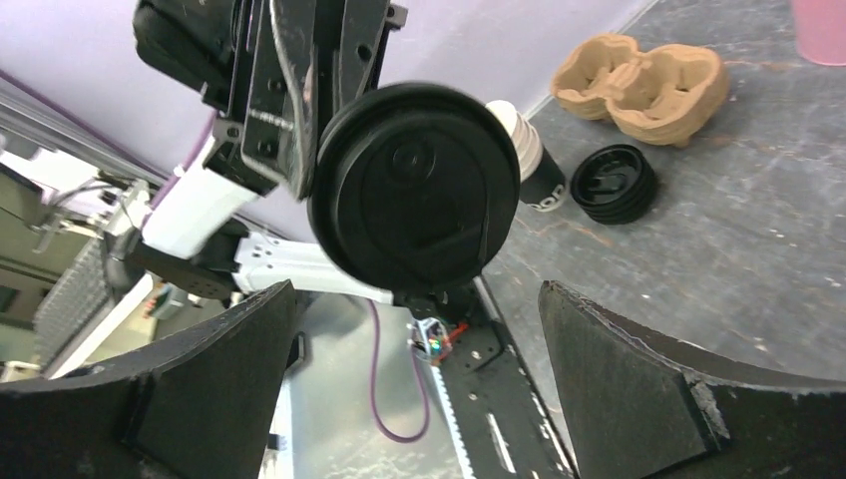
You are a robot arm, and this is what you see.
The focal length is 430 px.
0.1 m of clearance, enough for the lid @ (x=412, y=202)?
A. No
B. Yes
B
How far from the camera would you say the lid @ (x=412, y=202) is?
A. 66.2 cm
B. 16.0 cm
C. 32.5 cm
B
